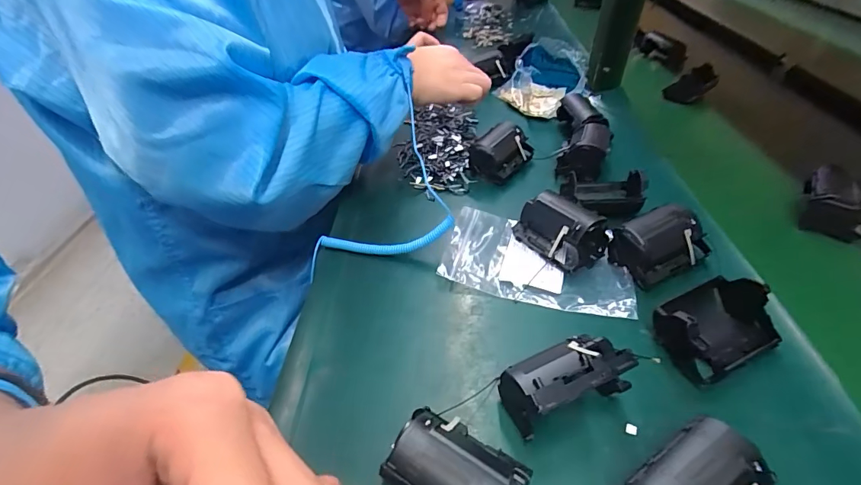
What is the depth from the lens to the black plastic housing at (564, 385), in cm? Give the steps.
Edge pixels: (505, 411), (628, 349)
True size across the line of sight ≈ 8.3 cm
Apparent size = sqrt((628 - 505)^2 + (411 - 349)^2) = 138 px
Focal length ≈ 420 px
Depth = focal length * true size / apparent size = 420 * 8.3 / 138 = 25.3 cm
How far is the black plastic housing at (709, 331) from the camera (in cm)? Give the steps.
Edge pixels: (658, 344), (769, 288)
True size across the line of sight ≈ 8.4 cm
Apparent size = sqrt((769 - 658)^2 + (344 - 288)^2) = 124 px
Depth = focal length * true size / apparent size = 420 * 8.4 / 124 = 28.5 cm
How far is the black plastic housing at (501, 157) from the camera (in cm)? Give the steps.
Edge pixels: (474, 172), (526, 136)
True size across the line of sight ≈ 6.9 cm
Apparent size = sqrt((526 - 474)^2 + (172 - 136)^2) = 63 px
Depth = focal length * true size / apparent size = 420 * 6.9 / 63 = 46.0 cm
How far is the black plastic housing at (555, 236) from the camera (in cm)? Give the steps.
Edge pixels: (521, 211), (604, 254)
True size across the line of sight ≈ 8.1 cm
Apparent size = sqrt((604 - 521)^2 + (254 - 211)^2) = 93 px
Depth = focal length * true size / apparent size = 420 * 8.1 / 93 = 36.6 cm
